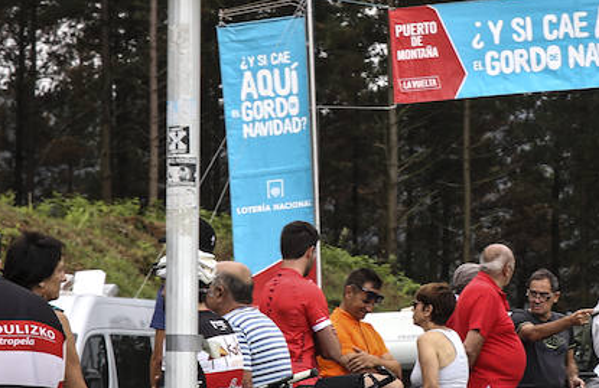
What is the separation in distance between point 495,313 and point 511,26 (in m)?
7.19

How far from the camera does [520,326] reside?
10904 mm

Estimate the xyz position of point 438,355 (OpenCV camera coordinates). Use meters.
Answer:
(0.85, 0.99, 9.71)

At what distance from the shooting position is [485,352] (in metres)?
10.3

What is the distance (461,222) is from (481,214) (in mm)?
1002

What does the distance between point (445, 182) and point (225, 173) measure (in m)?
7.70

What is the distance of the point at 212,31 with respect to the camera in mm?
50264

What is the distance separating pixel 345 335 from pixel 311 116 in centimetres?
755

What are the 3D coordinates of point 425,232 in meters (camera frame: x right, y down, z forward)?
(5.01, 1.56, 63.09)

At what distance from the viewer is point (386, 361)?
9.27 meters

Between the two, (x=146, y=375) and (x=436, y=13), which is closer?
(x=146, y=375)

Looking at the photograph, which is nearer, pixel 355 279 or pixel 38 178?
pixel 355 279

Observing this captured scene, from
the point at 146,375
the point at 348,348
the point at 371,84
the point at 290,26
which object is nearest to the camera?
the point at 348,348

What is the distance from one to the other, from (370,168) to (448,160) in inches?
170

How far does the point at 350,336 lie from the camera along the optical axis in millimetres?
9360

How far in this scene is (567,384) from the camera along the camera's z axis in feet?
38.5

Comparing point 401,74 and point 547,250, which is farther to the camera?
point 547,250

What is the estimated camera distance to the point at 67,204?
3898cm

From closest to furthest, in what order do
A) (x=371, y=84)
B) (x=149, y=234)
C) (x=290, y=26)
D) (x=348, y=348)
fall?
(x=348, y=348), (x=290, y=26), (x=149, y=234), (x=371, y=84)

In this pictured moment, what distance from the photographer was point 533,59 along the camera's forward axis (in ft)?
55.4

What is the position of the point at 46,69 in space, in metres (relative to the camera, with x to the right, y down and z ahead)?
(-9.19, -4.53, 58.22)

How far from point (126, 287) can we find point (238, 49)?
16221 mm

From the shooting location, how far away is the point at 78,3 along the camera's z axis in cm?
5173
